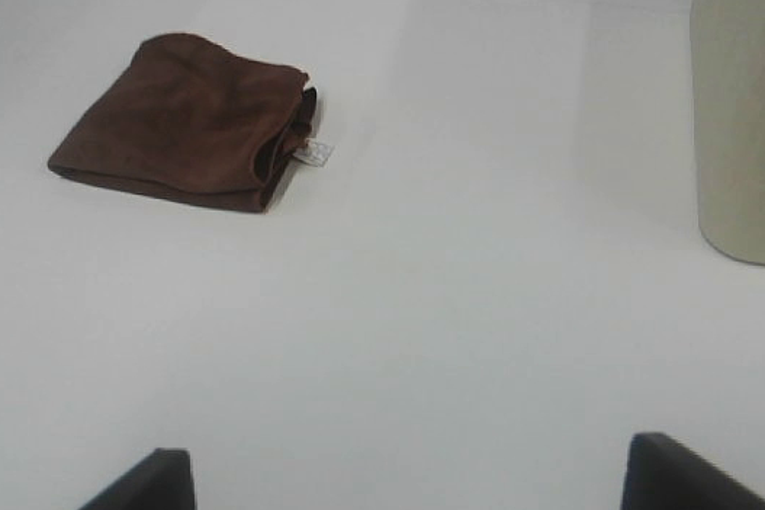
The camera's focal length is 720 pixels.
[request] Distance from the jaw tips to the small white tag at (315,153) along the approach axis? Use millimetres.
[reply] The gripper's remaining advance to be level with the small white tag at (315,153) is 429 mm.
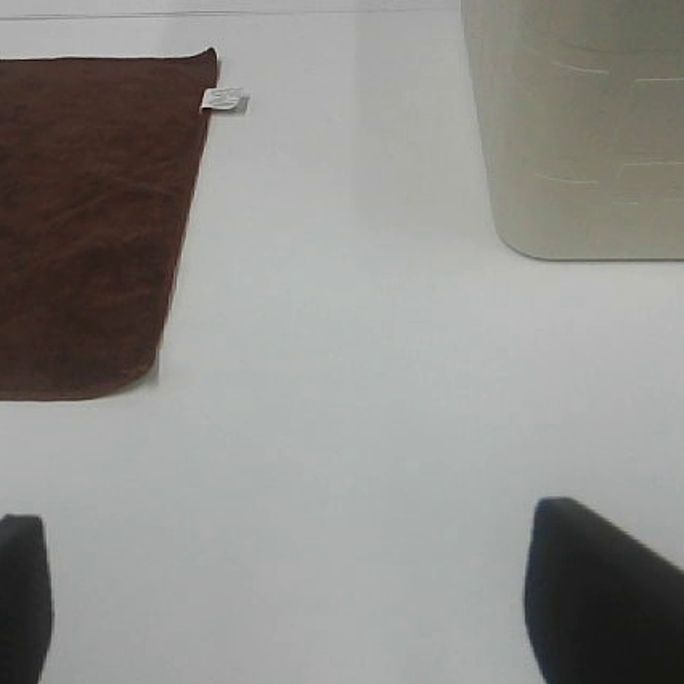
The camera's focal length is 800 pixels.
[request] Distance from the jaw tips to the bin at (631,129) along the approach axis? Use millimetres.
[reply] The gripper's remaining advance to be level with the bin at (631,129) is 292 mm.
